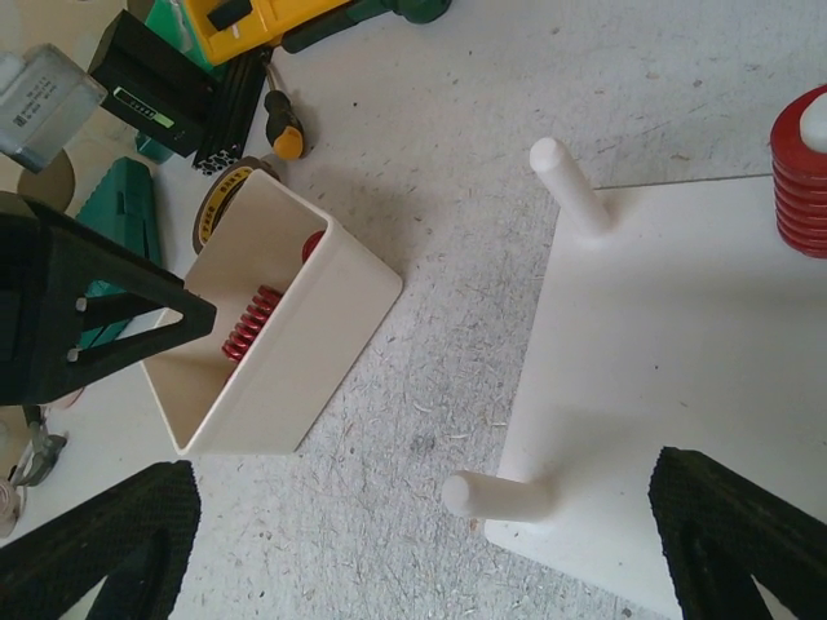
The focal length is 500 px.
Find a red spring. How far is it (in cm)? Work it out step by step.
Location: (248, 326)
Opposite edges: (229, 358), (272, 289)
Span in pixels = sqrt((272 - 229)**2 + (358 - 289)**2) = 81 px
True span ~ 5.4 cm
Depth = focal length * true span / span in pixels = 500 * 5.4 / 81 = 33.3 cm
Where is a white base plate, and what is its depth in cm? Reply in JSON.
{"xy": [679, 336], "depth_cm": 19.9}
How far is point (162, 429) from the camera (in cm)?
40.9
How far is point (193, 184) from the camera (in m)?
0.548
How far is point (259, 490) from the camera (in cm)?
31.6
